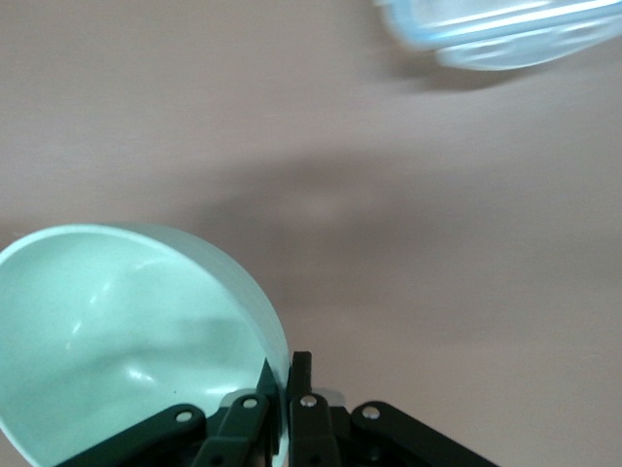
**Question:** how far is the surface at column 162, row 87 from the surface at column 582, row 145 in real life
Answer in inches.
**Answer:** about 12.1 in

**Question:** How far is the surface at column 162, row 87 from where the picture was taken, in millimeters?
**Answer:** about 295 mm

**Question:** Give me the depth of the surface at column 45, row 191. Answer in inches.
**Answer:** about 13.5 in

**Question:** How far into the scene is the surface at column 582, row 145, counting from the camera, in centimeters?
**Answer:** about 24.8 cm

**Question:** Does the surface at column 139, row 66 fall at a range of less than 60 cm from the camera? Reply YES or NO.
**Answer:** YES

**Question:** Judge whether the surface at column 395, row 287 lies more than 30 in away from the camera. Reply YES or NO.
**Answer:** NO

